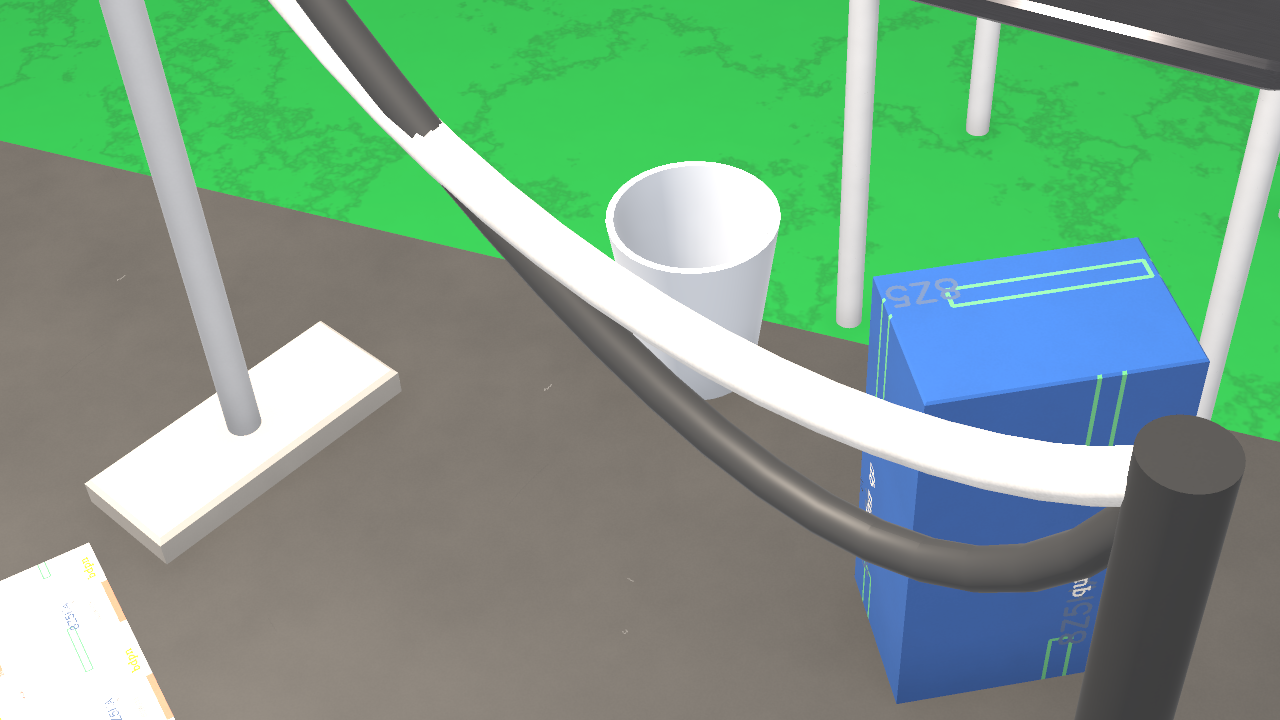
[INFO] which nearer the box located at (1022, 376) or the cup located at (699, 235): the box
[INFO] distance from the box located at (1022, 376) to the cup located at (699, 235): 244 mm
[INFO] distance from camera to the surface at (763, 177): 2135 mm
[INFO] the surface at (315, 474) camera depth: 734 mm
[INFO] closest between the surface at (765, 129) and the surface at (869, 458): the surface at (869, 458)
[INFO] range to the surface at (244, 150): 2221 mm
